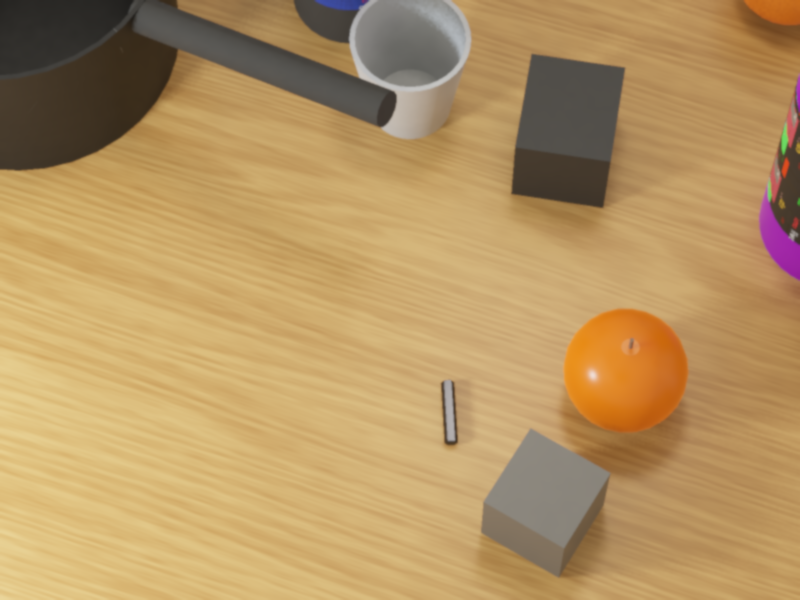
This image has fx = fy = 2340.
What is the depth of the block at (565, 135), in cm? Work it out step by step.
Actual size: about 8.7 cm
Endpoints: (555, 200), (577, 60)
Size in pixels = sqrt((577 - 555)^2 + (200 - 60)^2) = 142 px
Distance = focal length * actual size / size in pixels = 2340 * 8.7 / 142 = 143.4 cm
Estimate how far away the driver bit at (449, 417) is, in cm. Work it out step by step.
Actual size: about 4.0 cm
Endpoints: (447, 380), (451, 445)
Size in pixels = sqrt((451 - 447)^2 + (445 - 380)^2) = 65 px
Distance = focal length * actual size / size in pixels = 2340 * 4.0 / 65 = 144.0 cm
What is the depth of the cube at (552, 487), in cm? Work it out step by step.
Actual size: about 6.9 cm
Endpoints: (515, 551), (573, 452)
Size in pixels = sqrt((573 - 515)^2 + (551 - 452)^2) = 115 px
Distance = focal length * actual size / size in pixels = 2340 * 6.9 / 115 = 140.4 cm
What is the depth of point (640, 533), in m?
1.35
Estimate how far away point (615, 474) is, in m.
1.36
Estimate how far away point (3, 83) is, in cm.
135.1
